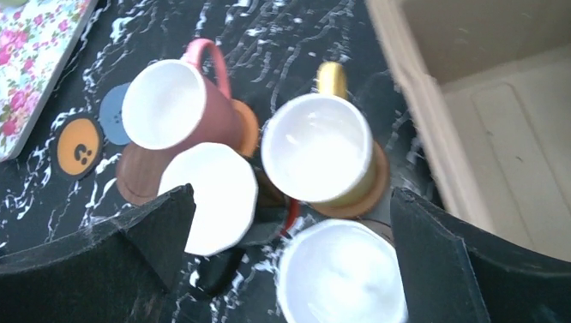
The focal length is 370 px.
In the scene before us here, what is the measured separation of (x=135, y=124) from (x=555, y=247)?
0.371 m

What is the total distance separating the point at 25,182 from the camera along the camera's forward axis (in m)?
0.514

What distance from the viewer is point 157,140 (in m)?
0.322

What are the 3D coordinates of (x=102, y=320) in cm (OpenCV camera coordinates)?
(-4.1, 3.5, 8.6)

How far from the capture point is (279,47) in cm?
42.4

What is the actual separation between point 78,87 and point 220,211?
358 mm

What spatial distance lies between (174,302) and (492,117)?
1.209ft

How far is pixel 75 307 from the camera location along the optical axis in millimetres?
76

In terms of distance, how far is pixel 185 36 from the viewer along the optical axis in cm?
47.4

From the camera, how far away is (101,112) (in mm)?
492

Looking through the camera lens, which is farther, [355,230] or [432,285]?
[355,230]

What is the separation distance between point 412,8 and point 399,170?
0.548 feet

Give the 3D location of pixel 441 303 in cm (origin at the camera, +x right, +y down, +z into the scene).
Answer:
(3.9, 3.6, 9.1)

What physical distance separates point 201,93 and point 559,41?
31.2 centimetres

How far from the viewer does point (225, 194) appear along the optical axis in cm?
28.5

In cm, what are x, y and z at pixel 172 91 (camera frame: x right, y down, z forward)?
(-9.8, -6.1, 32.8)

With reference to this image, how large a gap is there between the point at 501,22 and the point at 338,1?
0.198m

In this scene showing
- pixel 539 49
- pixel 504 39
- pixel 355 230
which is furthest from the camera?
pixel 539 49

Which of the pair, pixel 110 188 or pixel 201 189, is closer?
pixel 201 189

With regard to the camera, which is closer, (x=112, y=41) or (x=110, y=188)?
(x=110, y=188)

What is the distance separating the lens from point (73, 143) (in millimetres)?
498

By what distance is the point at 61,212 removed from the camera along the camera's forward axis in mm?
482

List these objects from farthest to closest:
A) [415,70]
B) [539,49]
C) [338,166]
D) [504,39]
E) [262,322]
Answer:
[262,322] > [539,49] > [504,39] > [338,166] > [415,70]
